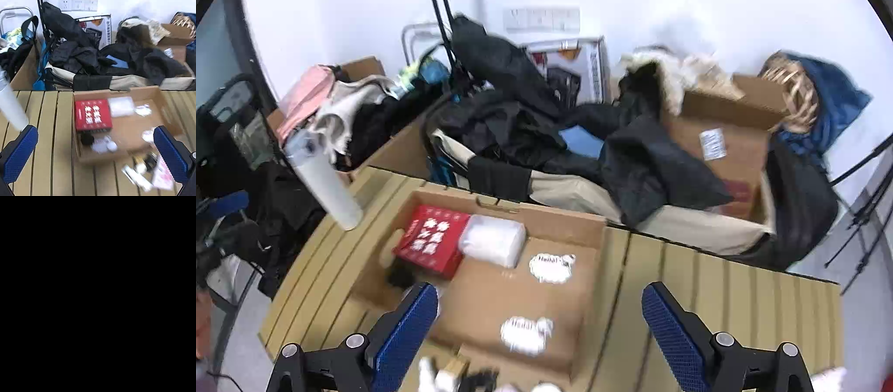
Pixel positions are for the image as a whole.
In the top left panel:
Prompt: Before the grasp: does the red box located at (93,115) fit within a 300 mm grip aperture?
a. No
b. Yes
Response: b.

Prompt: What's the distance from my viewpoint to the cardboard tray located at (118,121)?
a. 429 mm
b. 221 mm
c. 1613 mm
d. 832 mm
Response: a.

